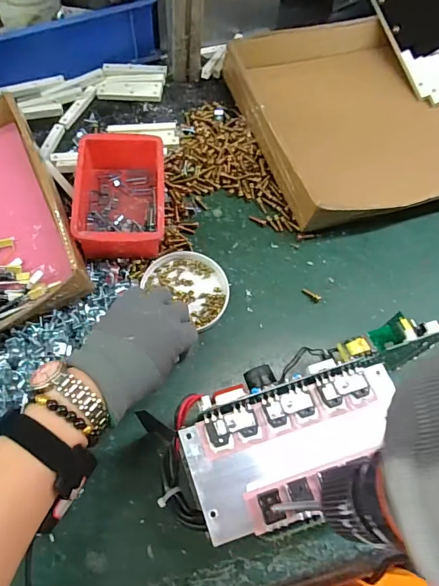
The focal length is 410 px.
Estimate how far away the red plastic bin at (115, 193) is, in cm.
48.0
